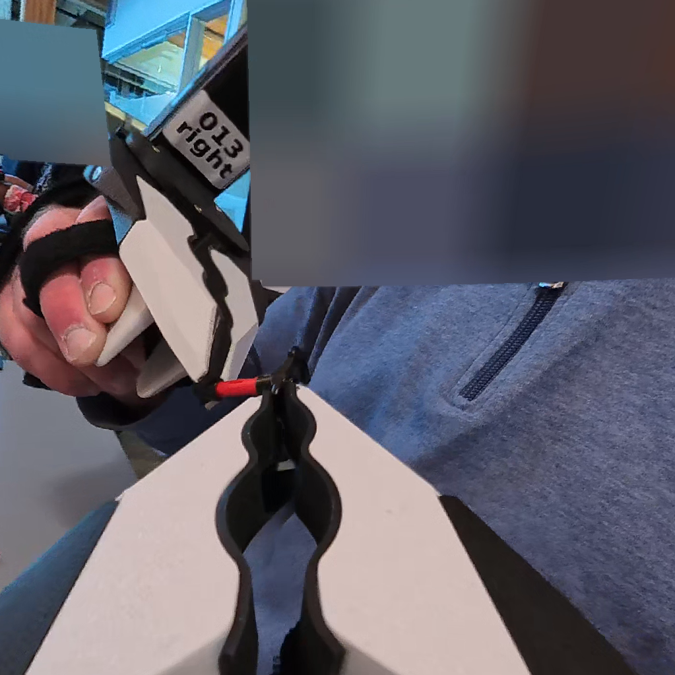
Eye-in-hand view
How far from pixel (61, 291) is the black connector at (288, 367)? (in meters) Format: JSON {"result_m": 0.109}
Compute the depth of the black connector at (288, 367) in camera coordinates. (in meters) Format: JSON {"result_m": 0.144}
What's the spatial distance between pixel (667, 442) and pixel (231, 674)? (in meters) Format: JSON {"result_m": 0.204}
